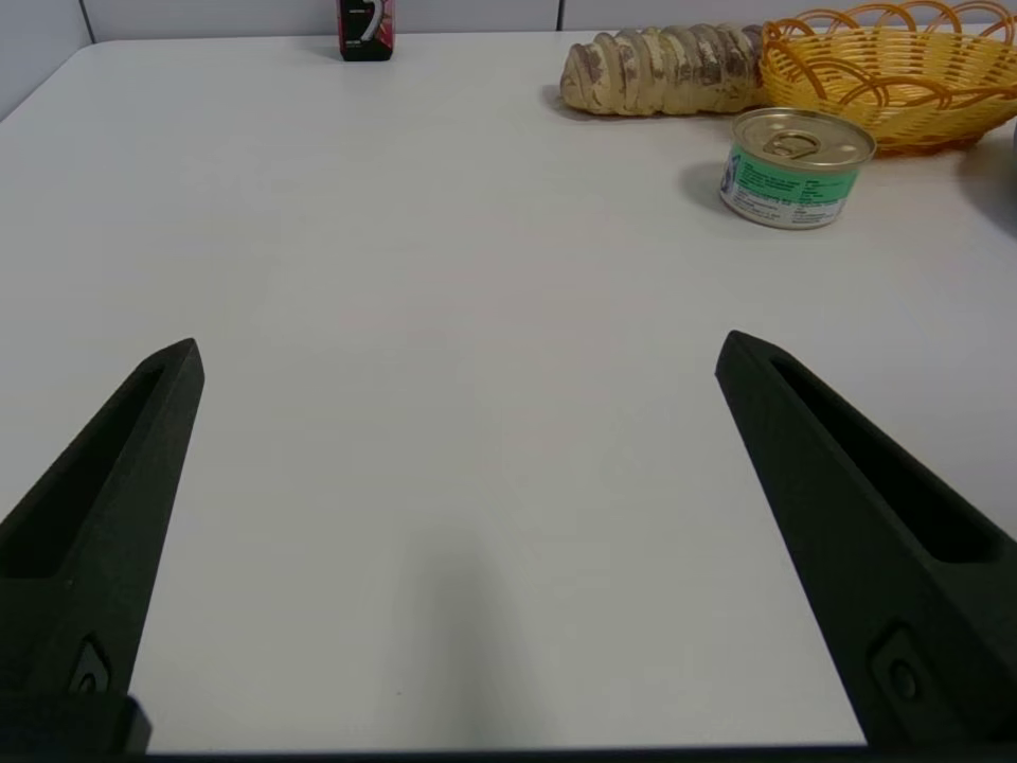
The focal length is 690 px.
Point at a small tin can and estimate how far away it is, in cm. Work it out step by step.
Pixel: (796, 166)
Edges: (729, 156), (853, 181)
Size in pixels = √((853 - 729)² + (181 - 156)²) = 126 px
True size ≈ 5.8 cm
Depth = focal length × true size / size in pixels = 690 × 5.8 / 126 = 31.8 cm
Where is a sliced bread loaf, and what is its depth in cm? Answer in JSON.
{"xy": [660, 71], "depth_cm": 42.7}
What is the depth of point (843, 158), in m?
0.324
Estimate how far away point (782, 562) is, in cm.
20.1
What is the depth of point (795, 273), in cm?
31.3
